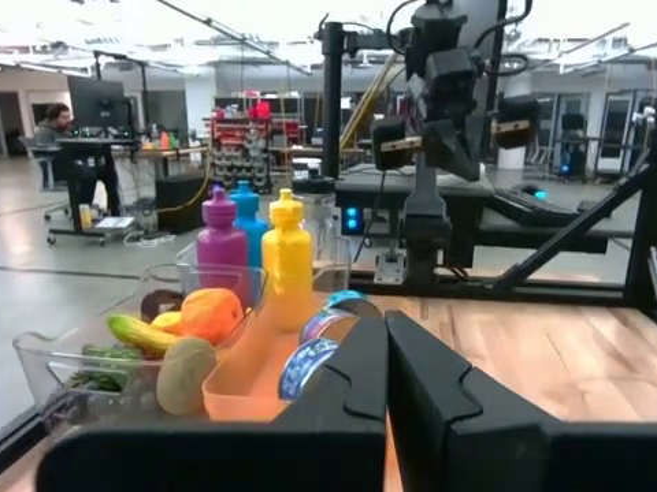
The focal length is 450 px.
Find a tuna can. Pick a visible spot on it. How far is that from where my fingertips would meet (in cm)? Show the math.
Where the fingertips would meet: at (385, 328), depth ≈ 11.0 cm
Tuna can: at (348, 301), depth ≈ 54.0 cm
Ahead = object depth - fingertip depth = 54.0 - 11.0 = 43.0 cm
Right of the fingertips ≈ -0.6 cm
Down from the fingertips ≈ 4.2 cm
Distance = √(ahead² + right² + down²) = √(43.0² + (-0.6)² + 4.2²) = 43.2 cm
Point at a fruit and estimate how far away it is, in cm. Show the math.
Position in the image: (190, 357)
Edges: (161, 369), (202, 381)
Apparent size = √((202 - 161)² + (381 - 369)²) = 43 px
Physical size ≈ 3.9 cm
Depth = focal length × physical size / apparent size = 450 × 3.9 / 43 = 40.8 cm
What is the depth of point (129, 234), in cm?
447.5
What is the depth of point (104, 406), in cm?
38.9
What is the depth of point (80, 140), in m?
3.921
